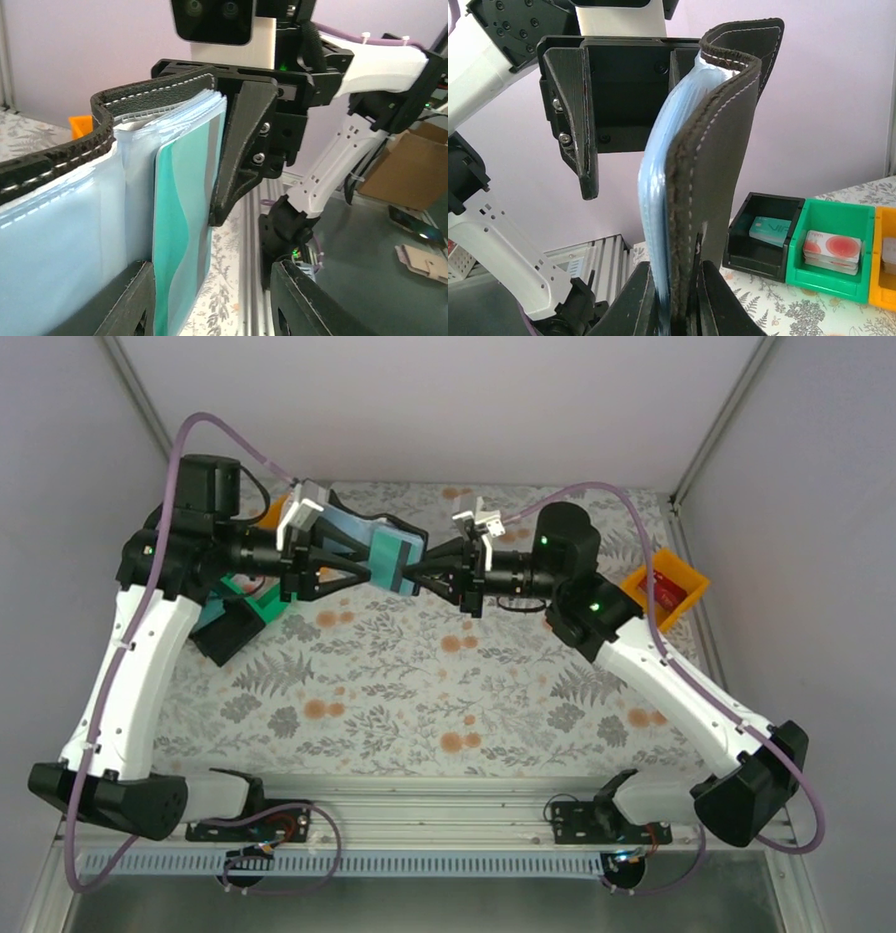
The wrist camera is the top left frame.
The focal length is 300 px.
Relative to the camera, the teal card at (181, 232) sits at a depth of 10.1 centimetres.
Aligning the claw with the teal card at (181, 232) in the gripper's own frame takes 1.1 centimetres left and 0.9 centimetres up.
